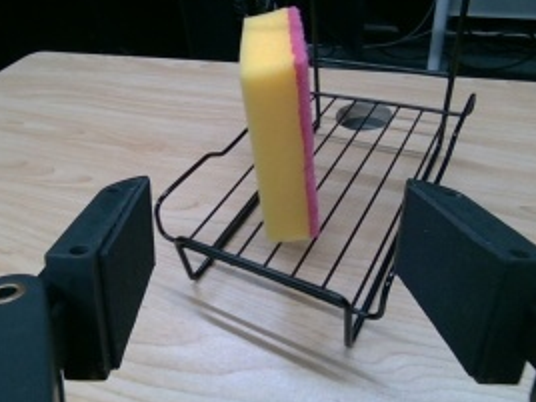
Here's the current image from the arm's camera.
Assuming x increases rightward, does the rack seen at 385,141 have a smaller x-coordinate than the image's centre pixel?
No
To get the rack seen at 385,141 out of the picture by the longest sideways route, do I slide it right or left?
Left
